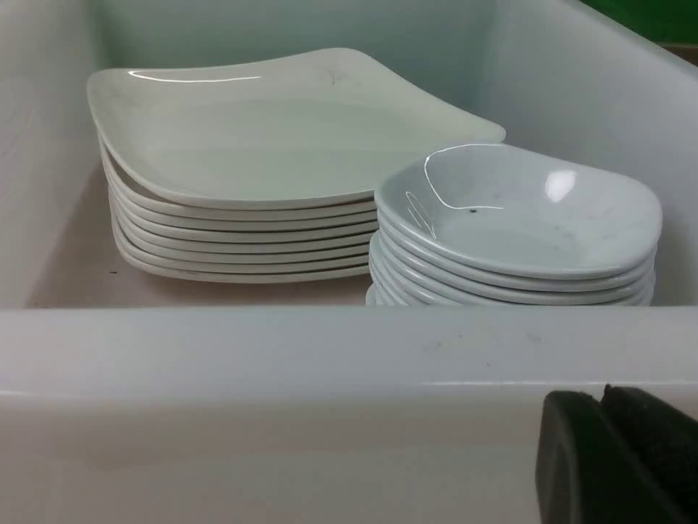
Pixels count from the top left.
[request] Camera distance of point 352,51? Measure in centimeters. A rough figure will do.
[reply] 57
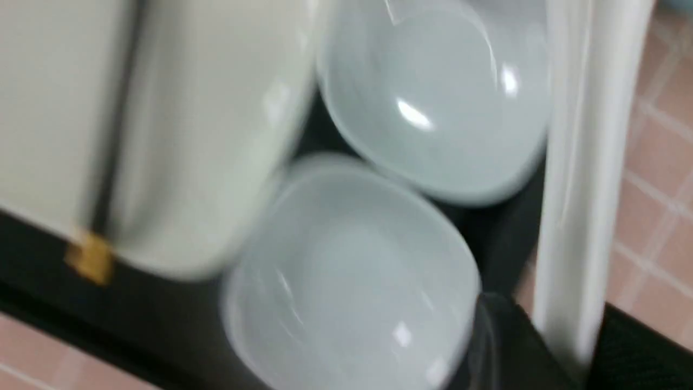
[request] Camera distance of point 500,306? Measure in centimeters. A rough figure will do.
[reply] 10
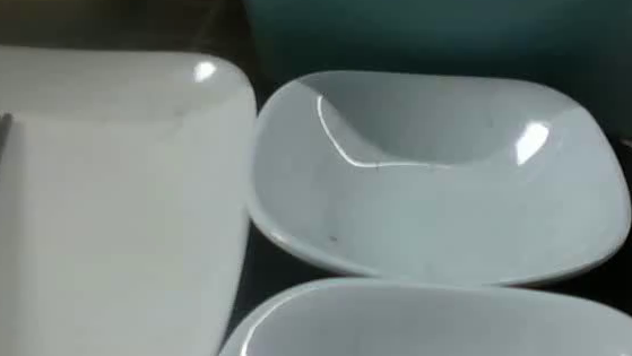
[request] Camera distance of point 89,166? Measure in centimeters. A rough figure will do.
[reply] 38
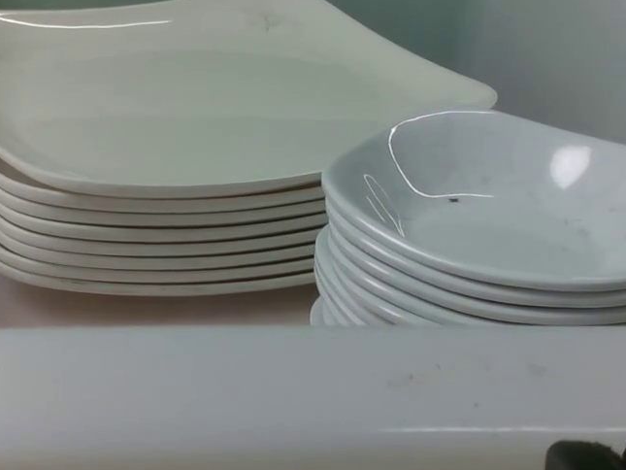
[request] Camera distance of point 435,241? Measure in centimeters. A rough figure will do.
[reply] 32
